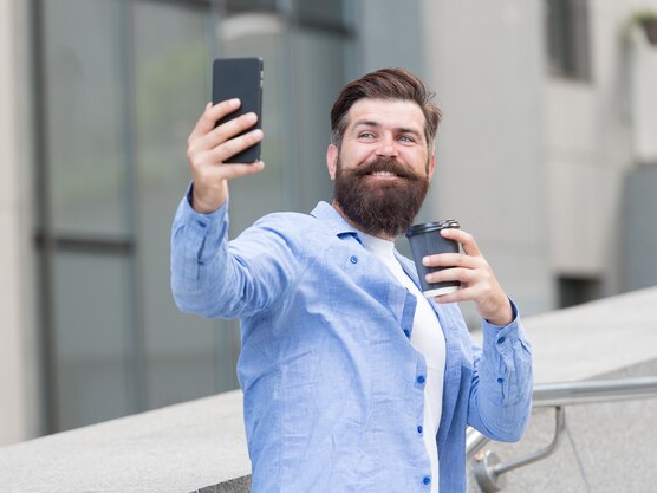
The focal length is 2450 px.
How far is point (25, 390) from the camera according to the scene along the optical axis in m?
19.0

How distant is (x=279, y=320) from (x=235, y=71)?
66cm

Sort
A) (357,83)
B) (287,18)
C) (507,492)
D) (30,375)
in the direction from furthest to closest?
1. (287,18)
2. (30,375)
3. (507,492)
4. (357,83)

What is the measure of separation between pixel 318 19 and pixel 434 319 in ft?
62.6

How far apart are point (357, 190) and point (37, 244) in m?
14.4

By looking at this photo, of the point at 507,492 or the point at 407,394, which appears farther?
the point at 507,492

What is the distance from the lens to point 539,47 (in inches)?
1124

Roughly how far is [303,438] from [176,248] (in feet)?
1.97

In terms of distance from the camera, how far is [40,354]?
767 inches

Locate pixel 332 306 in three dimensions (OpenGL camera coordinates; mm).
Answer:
(9, -124, -5040)

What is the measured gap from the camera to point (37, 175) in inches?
771

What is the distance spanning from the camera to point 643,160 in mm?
33290

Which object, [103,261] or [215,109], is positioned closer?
[215,109]

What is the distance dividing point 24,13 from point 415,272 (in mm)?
14294

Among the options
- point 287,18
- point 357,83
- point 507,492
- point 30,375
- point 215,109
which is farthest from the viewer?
point 287,18

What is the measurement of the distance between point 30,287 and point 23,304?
24 cm

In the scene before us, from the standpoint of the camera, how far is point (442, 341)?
5.45 meters

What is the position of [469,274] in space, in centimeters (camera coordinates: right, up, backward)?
(28, -6, -492)

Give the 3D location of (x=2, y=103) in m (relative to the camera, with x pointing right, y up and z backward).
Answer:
(-2.40, 1.06, -18.09)

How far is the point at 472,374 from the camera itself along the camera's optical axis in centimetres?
552

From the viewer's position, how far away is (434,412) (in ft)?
17.4

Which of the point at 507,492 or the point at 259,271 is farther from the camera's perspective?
the point at 507,492

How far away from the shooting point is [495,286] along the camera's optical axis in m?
5.05
